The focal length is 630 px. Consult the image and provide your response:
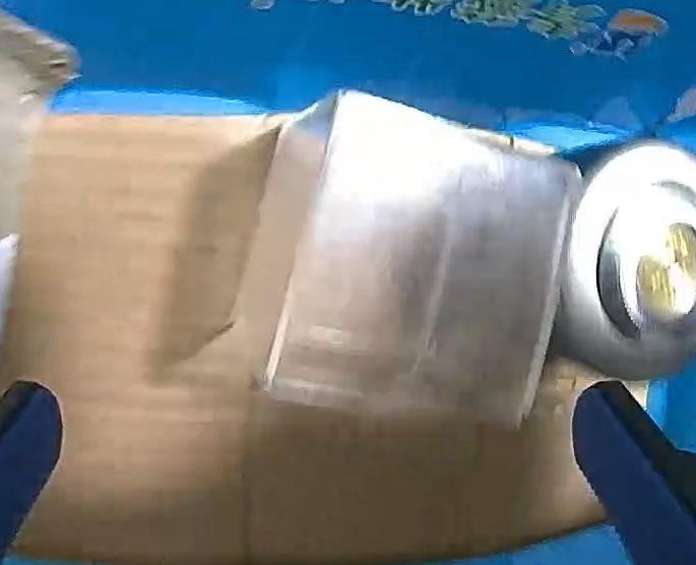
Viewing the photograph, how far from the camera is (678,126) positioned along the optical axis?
0.695ft

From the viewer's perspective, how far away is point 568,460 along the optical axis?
232 mm

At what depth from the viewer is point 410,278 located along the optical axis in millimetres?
144

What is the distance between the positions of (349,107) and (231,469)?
129 mm

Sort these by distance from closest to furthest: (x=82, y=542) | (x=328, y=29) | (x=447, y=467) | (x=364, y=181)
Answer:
(x=364, y=181)
(x=328, y=29)
(x=82, y=542)
(x=447, y=467)

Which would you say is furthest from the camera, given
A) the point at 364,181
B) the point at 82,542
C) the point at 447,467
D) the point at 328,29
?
the point at 447,467

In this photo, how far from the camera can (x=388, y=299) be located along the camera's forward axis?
0.471 feet

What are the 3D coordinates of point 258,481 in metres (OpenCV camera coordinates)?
(-0.030, 0.068, 0.204)

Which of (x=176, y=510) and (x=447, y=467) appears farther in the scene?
(x=447, y=467)

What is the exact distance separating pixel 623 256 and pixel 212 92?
0.134 metres

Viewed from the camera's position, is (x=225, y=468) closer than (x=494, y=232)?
No

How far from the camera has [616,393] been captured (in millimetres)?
106

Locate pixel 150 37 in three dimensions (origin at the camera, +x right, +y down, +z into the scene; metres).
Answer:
(-0.055, -0.068, 0.159)

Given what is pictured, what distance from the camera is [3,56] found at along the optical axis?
0.486 ft

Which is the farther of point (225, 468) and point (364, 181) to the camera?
point (225, 468)

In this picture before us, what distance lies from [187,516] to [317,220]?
0.122m

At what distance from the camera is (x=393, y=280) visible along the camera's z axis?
14.3cm

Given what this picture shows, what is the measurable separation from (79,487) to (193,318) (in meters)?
0.071

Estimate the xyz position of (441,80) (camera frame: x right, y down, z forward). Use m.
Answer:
(0.030, -0.064, 0.190)

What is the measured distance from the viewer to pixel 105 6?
0.144m

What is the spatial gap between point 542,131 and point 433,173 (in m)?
0.090

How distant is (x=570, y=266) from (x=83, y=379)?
0.489 feet

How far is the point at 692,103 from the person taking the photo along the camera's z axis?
0.652 feet
